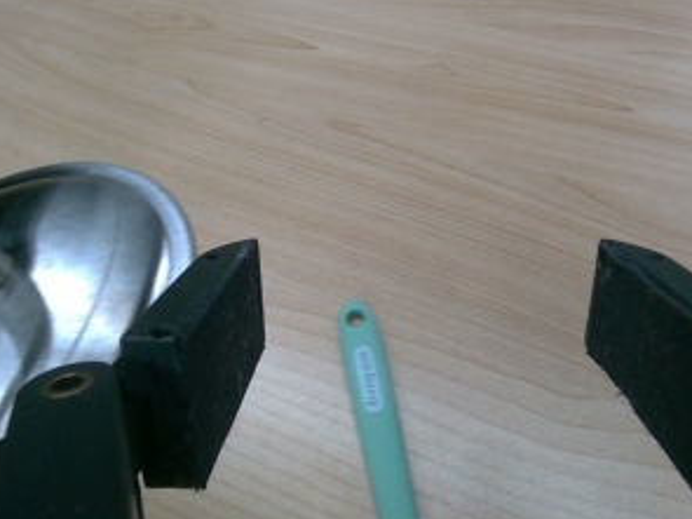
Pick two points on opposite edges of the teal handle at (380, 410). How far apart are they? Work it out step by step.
Real size ≈ 1.4 cm
Edge pixels: (354, 416), (396, 407)
Size in pixels = √((396 − 354)² + (416 − 407)²) = 43 px
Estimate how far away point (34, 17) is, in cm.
33.4
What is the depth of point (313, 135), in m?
0.259
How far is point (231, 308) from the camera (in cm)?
8.1
